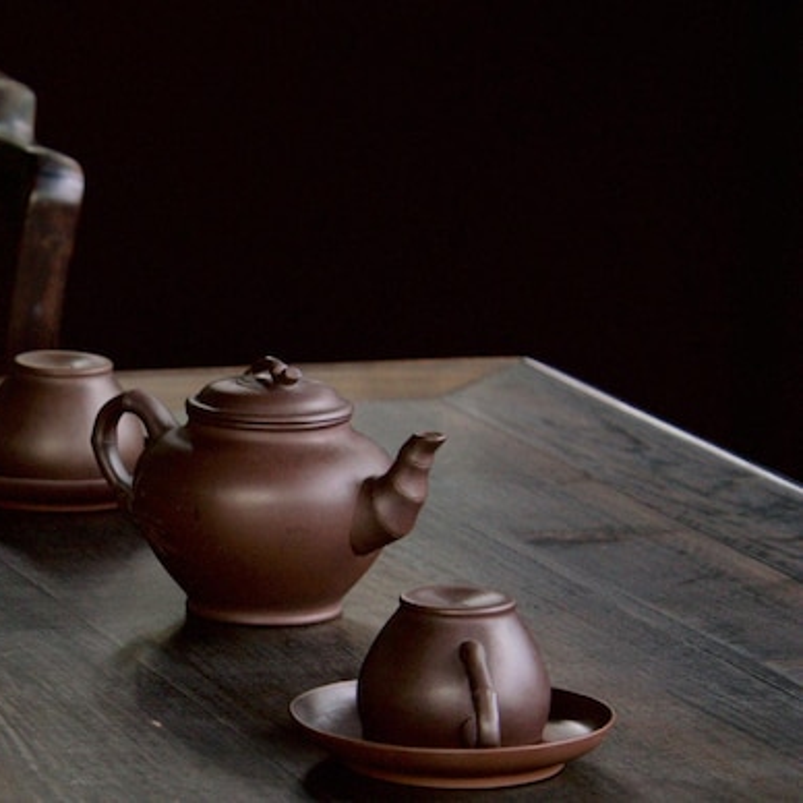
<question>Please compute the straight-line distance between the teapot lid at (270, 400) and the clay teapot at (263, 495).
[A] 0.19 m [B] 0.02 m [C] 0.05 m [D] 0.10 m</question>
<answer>C</answer>
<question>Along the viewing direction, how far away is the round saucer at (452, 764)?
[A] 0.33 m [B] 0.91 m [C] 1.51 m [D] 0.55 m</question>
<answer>C</answer>
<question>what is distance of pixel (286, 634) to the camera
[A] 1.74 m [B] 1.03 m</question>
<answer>A</answer>
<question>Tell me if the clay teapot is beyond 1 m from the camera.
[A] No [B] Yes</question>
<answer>B</answer>
